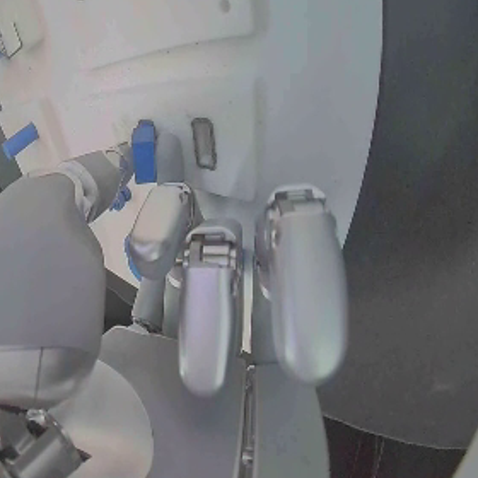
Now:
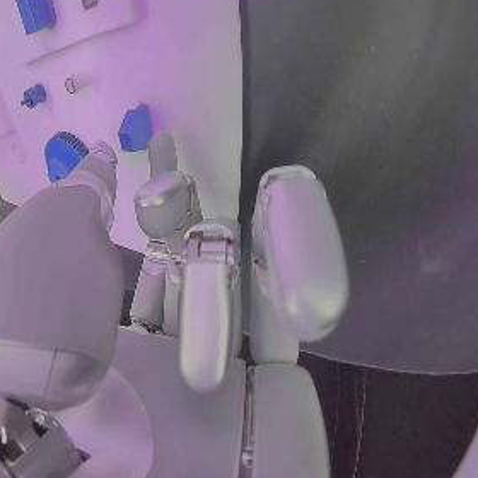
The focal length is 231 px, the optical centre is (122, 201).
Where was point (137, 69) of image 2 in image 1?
[239, 226]
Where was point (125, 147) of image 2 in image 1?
hidden
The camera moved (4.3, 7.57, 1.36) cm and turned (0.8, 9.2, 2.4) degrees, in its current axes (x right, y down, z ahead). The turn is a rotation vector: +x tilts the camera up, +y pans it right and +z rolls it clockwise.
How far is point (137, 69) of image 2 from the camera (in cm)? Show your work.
In image 1: (239, 226)
Lens distortion: too large to triangulate
Depth: about 13.1 cm
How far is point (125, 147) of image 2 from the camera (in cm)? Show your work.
In image 1: hidden, so can't triangulate
Depth: about 13.5 cm
